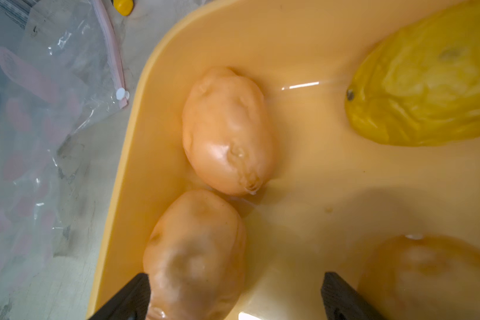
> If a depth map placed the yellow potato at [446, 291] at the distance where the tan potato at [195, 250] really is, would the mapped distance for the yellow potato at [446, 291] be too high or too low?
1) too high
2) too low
1) too high
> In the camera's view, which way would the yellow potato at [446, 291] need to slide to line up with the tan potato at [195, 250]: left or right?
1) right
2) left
2) left
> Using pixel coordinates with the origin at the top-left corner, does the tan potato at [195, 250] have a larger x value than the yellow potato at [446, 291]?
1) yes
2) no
2) no
